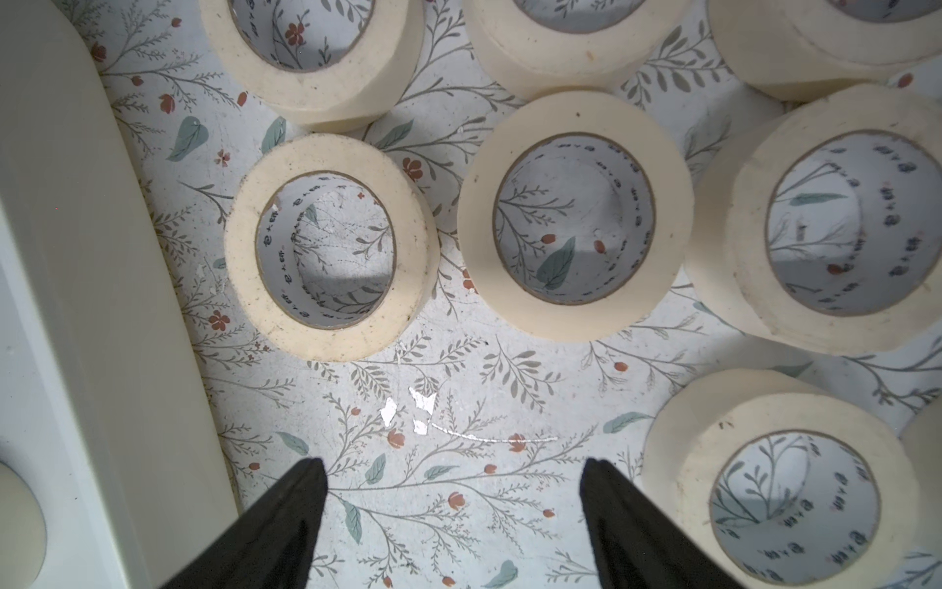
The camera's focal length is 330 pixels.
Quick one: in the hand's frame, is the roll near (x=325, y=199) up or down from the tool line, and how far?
Up 0.040 metres
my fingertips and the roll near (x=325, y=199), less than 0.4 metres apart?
Yes
